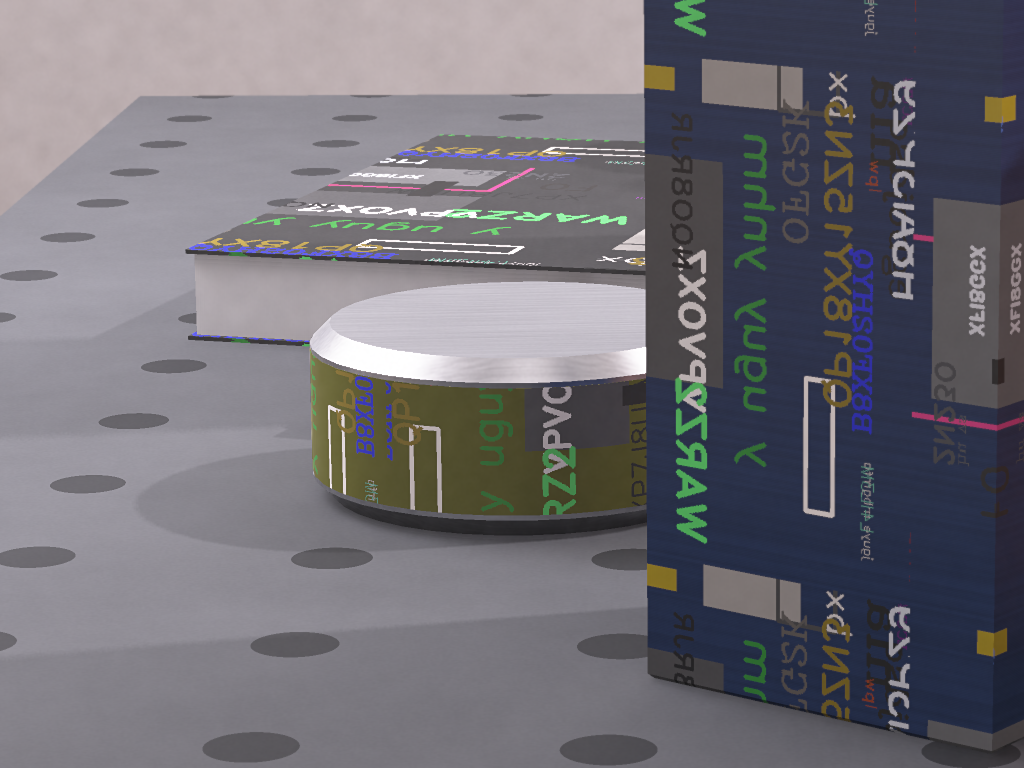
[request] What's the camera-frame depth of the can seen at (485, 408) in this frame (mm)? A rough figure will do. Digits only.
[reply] 698
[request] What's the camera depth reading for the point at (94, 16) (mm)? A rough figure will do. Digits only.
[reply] 4438
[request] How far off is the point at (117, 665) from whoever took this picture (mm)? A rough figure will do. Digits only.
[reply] 626
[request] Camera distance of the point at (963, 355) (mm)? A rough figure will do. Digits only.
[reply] 562
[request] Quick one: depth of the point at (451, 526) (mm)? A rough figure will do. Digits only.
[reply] 707
